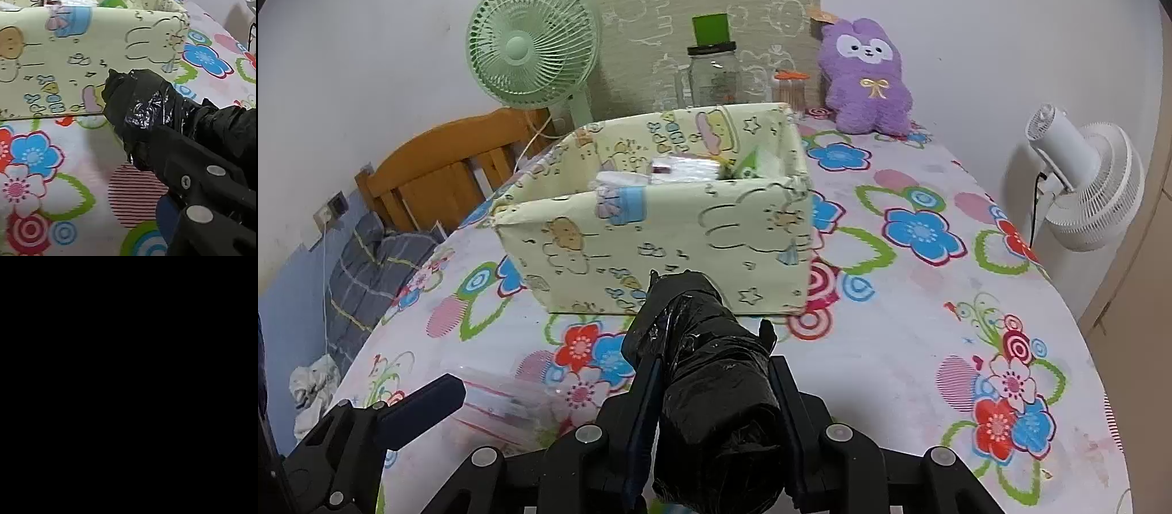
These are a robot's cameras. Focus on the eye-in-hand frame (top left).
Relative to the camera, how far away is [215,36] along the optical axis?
425 millimetres

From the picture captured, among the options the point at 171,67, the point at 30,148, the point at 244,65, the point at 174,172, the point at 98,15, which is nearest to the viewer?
the point at 174,172

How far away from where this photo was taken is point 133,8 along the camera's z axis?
0.258 meters

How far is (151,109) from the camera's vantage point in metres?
0.135

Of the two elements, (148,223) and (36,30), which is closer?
(36,30)

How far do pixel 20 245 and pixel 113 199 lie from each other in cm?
7.0

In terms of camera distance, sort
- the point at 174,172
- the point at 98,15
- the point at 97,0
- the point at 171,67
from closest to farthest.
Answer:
the point at 174,172 → the point at 98,15 → the point at 171,67 → the point at 97,0

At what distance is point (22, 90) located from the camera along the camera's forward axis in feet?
0.596

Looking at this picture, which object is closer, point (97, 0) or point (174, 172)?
point (174, 172)

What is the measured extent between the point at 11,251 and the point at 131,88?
0.117 metres

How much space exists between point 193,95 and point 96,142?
130 millimetres

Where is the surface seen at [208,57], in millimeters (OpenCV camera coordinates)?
(119, -96, 364)

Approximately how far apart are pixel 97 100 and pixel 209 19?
384 millimetres

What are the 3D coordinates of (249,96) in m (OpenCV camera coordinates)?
(0.158, -0.037, 0.318)

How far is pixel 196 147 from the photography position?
3.99 inches

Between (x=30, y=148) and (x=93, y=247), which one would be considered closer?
(x=93, y=247)

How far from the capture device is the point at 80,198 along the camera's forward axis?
176 mm

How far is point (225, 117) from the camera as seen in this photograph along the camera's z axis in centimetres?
11.5

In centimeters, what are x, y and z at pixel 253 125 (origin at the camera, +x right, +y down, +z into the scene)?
(5.3, 0.0, 10.2)

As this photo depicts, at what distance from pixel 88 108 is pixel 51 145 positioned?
0.140 ft

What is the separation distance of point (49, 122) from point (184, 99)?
4.79 inches

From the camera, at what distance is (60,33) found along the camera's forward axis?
0.159m

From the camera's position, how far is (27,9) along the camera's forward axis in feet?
0.464
